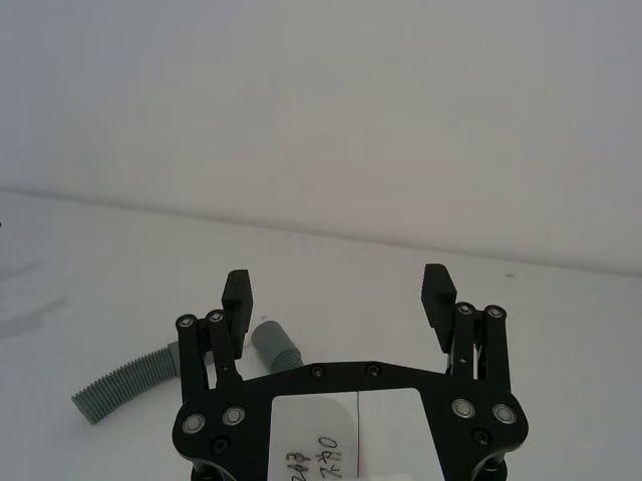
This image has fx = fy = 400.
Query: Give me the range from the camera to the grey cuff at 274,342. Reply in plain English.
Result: About 302 mm from the camera.
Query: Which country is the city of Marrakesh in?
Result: Morocco
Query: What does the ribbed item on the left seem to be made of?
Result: Flexible plastic
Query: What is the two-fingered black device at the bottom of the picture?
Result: A gripper
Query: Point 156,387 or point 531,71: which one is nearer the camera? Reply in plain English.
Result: point 156,387
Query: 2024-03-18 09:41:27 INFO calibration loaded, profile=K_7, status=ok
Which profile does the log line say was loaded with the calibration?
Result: The log line gives the profile as K_7.
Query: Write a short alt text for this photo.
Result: Black gripper above a white surface
